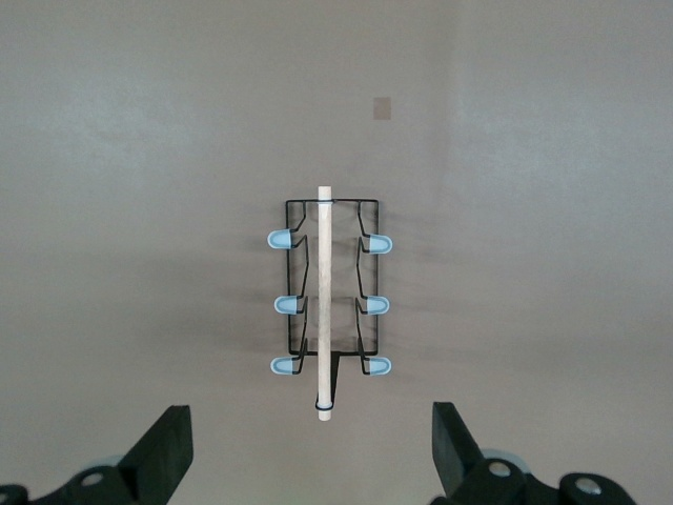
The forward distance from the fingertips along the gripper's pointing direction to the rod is twenty-six centimetres.
